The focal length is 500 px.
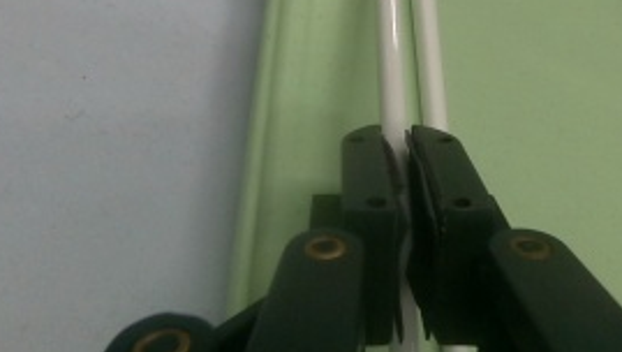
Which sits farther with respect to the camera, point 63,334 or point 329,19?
point 329,19

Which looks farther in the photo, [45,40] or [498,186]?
[498,186]

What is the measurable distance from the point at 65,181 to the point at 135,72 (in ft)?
0.094

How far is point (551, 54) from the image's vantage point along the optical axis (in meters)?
0.179

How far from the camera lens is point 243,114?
4.83 inches

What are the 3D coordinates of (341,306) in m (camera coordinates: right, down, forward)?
(0.004, 0.015, 0.061)

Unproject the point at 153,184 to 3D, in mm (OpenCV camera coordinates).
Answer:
(-33, 1, 109)

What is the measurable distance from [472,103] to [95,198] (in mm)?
109

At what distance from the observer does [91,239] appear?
0.332 feet

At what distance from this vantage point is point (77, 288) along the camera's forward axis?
0.321 ft

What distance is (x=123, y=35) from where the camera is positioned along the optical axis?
0.382 feet

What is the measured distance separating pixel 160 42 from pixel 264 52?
0.081ft

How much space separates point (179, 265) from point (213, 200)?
1.6cm

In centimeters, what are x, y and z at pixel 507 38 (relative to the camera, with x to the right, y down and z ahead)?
(7.0, -4.9, 17.1)

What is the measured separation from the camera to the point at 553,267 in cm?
6.6

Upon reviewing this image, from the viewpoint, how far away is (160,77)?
117 millimetres

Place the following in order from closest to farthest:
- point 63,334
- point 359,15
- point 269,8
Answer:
point 63,334 < point 269,8 < point 359,15

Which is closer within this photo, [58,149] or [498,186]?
[58,149]

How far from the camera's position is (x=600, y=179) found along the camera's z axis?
0.548 feet

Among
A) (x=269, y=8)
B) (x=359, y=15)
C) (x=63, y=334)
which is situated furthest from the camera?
(x=359, y=15)

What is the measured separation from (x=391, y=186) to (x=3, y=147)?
0.244ft

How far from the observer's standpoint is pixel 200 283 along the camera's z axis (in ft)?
0.351

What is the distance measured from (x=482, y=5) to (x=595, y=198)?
7.7 cm
